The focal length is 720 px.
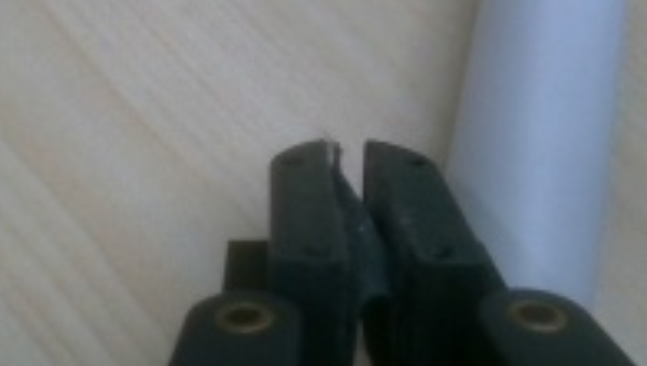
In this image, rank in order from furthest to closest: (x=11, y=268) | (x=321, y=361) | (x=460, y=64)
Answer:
(x=460, y=64) → (x=11, y=268) → (x=321, y=361)

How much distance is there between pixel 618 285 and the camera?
13.3 centimetres

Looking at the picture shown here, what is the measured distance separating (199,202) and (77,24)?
0.042 meters

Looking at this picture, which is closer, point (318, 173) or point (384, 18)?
point (318, 173)

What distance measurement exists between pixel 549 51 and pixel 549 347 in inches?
2.84

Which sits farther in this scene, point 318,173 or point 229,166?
point 229,166

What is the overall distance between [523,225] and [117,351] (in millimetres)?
70

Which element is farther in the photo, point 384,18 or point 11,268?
point 384,18

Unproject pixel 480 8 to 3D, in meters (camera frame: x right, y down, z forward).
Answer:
(0.030, -0.033, 0.138)

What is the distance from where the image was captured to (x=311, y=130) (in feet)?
0.438

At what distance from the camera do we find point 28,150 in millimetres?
126

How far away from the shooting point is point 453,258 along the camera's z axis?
0.077 m

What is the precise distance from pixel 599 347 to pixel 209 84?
87mm

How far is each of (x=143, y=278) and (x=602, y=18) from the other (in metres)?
0.093

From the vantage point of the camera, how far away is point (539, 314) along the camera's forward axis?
0.241ft

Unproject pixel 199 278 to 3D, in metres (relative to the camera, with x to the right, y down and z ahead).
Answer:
(-0.022, 0.017, 0.124)

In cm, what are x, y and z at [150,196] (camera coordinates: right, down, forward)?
(-3.1, 0.2, 12.7)

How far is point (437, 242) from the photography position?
0.079 metres

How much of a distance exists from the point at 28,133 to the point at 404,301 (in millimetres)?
82

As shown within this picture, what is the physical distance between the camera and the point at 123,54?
13.3cm

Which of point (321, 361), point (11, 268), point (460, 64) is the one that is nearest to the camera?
point (321, 361)

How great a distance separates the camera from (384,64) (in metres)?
0.139

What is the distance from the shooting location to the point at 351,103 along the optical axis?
0.136 meters
